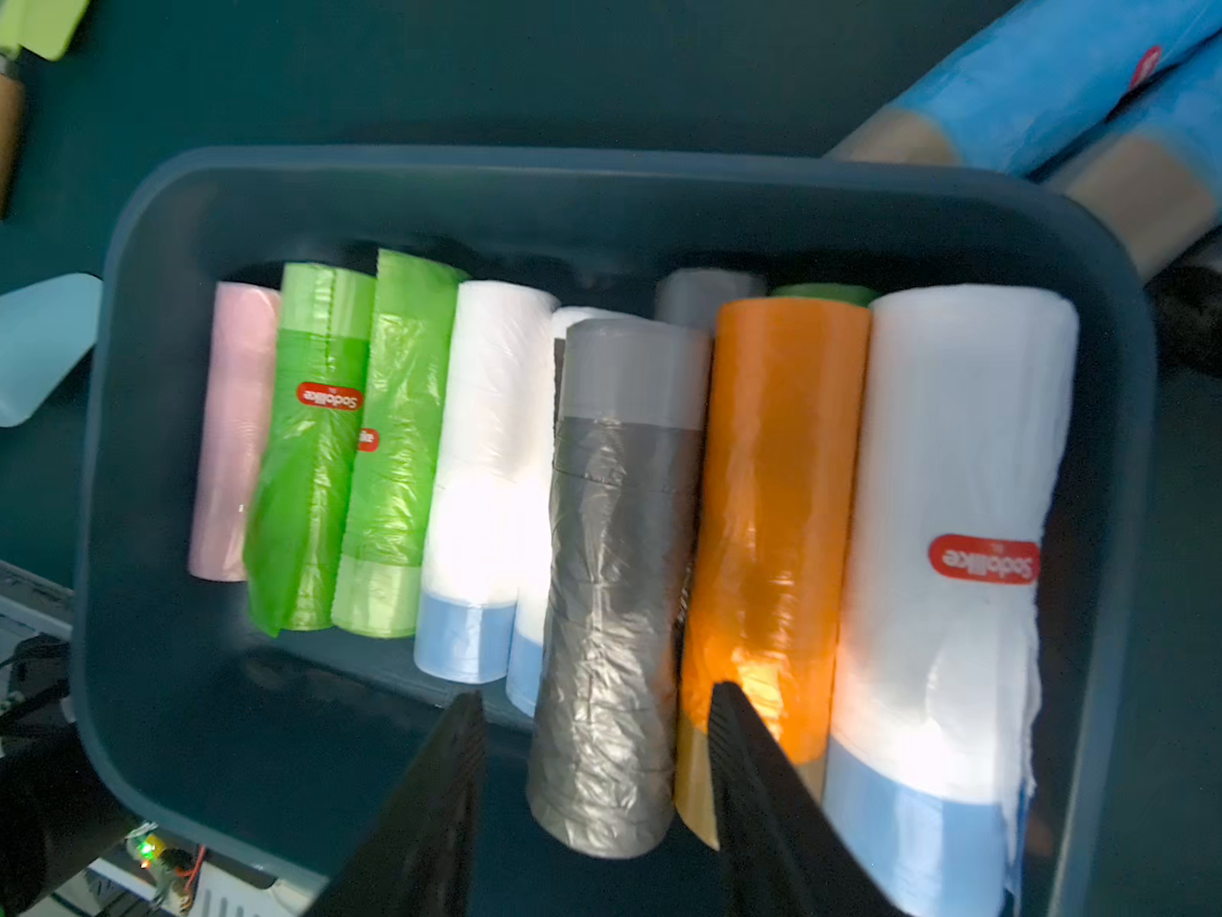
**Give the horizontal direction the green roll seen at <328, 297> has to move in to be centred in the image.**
right

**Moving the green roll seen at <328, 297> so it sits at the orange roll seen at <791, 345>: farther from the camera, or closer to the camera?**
closer

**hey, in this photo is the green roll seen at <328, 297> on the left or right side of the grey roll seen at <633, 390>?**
left

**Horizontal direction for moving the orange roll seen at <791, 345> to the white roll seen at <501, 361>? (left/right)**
left

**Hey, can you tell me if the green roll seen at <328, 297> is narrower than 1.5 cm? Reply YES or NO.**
NO

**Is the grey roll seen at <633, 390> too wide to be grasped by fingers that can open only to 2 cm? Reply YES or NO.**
YES

